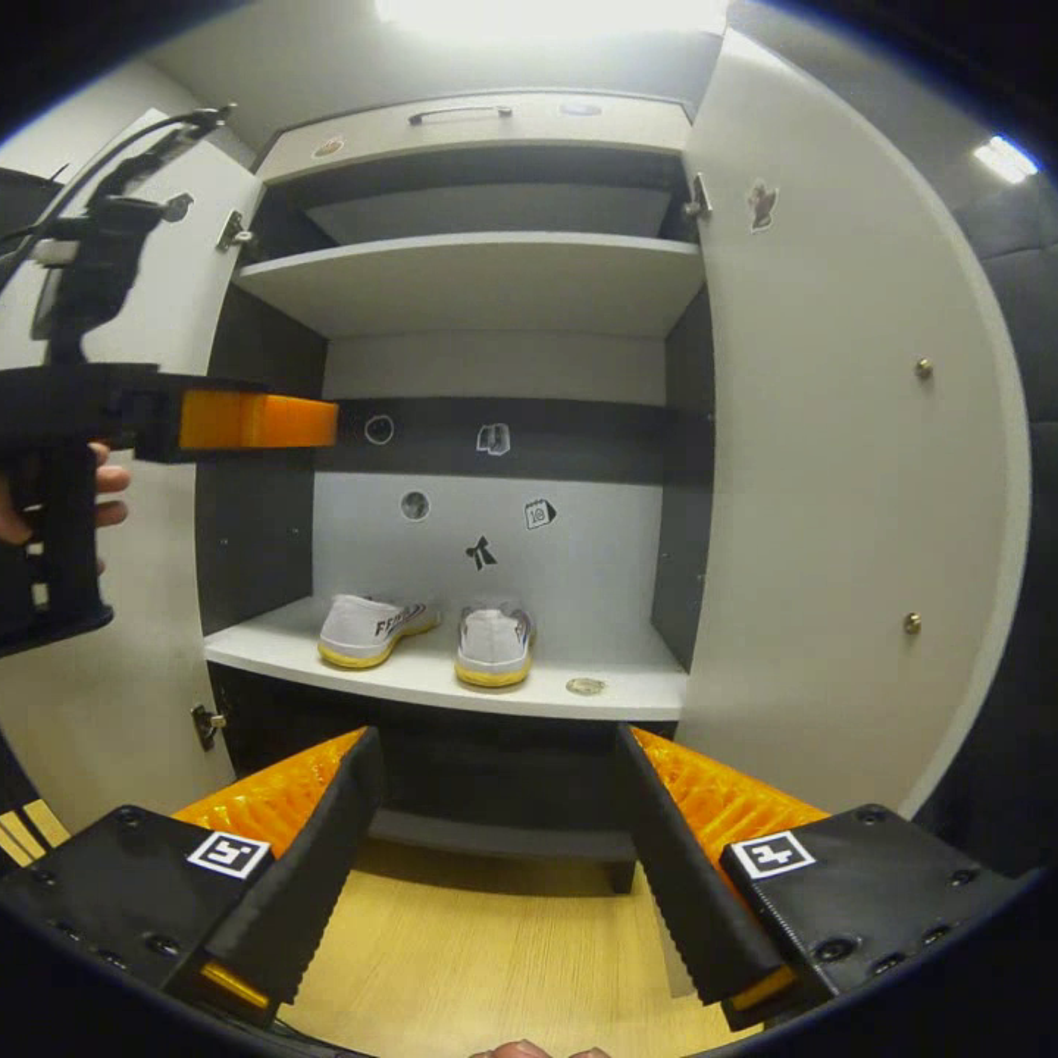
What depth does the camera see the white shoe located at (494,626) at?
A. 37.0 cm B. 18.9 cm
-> A.
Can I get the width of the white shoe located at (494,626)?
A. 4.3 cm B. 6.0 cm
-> B.
